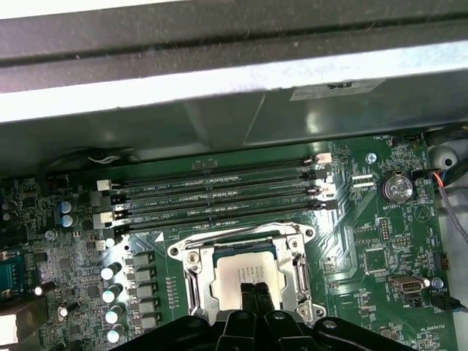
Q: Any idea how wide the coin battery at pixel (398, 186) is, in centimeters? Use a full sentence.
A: The physical width of the coin battery at pixel (398, 186) comes out to 2.4 centimeters.
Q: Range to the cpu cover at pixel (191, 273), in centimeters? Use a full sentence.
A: The cpu cover at pixel (191, 273) has a depth from the camera of 19.4 centimeters.
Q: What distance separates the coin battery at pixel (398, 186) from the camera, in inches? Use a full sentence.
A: Relative to the camera, the coin battery at pixel (398, 186) sits at a depth of 7.9 inches.
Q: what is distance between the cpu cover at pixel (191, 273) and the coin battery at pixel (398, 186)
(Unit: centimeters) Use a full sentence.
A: The 3D distance between the cpu cover at pixel (191, 273) and the coin battery at pixel (398, 186) comes to 15.4 centimeters.
